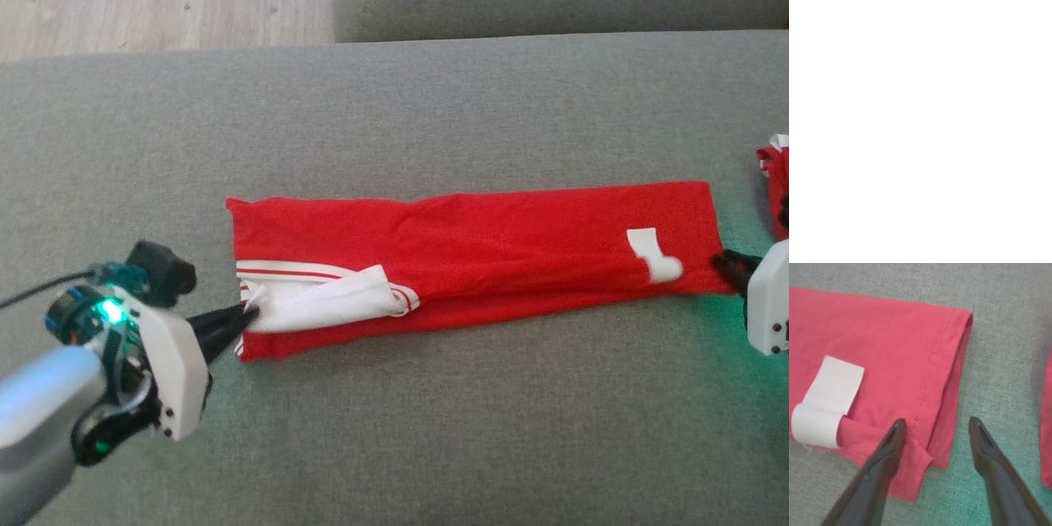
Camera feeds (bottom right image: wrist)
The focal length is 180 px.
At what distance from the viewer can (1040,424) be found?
11.1cm

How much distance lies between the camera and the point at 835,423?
0.107 metres

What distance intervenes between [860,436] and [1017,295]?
157mm

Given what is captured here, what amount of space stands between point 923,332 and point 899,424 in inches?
2.59

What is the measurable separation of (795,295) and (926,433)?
0.502 ft

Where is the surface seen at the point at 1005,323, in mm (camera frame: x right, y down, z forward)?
(64, -53, 134)

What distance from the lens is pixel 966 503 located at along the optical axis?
104 millimetres

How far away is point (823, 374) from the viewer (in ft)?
0.424

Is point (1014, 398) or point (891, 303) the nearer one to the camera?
point (1014, 398)

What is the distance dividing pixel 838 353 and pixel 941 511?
0.415 ft

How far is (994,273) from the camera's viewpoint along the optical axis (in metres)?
0.151

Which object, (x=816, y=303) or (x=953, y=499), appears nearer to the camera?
(x=953, y=499)

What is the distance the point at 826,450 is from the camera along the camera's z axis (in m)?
0.122

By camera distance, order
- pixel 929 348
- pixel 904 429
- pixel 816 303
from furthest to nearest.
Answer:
pixel 816 303 > pixel 929 348 > pixel 904 429

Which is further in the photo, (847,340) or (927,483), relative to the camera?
(847,340)

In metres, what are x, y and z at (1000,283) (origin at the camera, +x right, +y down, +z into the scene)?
(0.065, -0.090, 0.147)

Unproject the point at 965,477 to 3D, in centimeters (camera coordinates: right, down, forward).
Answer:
(2.9, 5.2, 10.8)

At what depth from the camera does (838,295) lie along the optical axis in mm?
147

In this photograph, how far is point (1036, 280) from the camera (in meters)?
0.146

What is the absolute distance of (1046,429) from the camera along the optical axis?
10.1 cm

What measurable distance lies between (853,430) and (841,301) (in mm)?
100

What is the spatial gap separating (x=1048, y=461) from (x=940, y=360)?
9.1 centimetres

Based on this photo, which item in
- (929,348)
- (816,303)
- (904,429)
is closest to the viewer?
(904,429)
